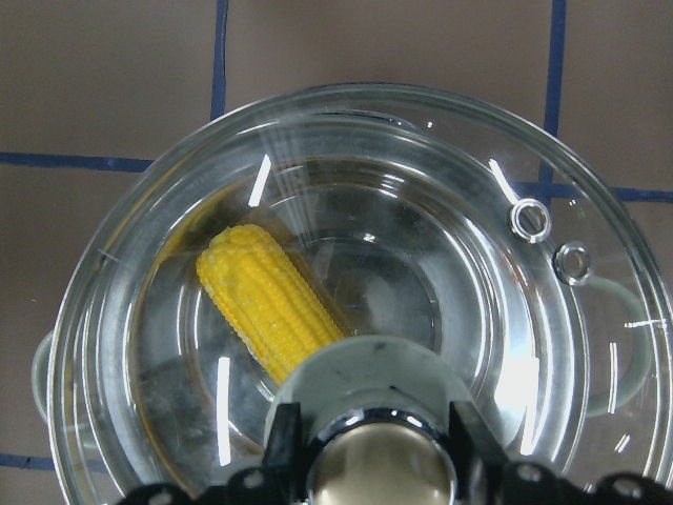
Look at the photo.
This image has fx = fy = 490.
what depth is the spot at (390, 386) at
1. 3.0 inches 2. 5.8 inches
2
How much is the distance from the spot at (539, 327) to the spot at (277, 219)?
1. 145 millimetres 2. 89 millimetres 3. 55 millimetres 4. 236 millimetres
1
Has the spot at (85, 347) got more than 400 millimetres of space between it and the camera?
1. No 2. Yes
1
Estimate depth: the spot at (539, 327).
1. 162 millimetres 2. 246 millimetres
2
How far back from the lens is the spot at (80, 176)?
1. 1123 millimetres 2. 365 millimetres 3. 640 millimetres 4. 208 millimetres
2
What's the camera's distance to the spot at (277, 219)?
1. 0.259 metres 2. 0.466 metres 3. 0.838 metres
1
